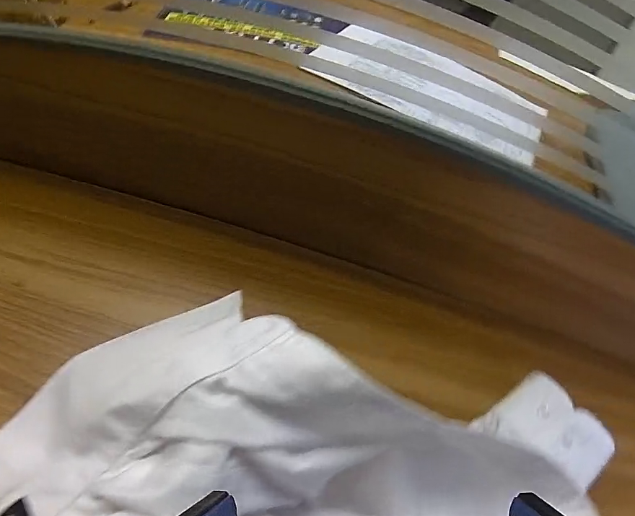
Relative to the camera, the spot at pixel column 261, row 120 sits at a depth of 36.7 cm.
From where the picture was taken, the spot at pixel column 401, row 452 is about 24.9 cm away.
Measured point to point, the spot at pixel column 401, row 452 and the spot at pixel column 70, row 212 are 32.3 cm apart.
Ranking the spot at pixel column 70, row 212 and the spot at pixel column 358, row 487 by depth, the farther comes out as the spot at pixel column 70, row 212.
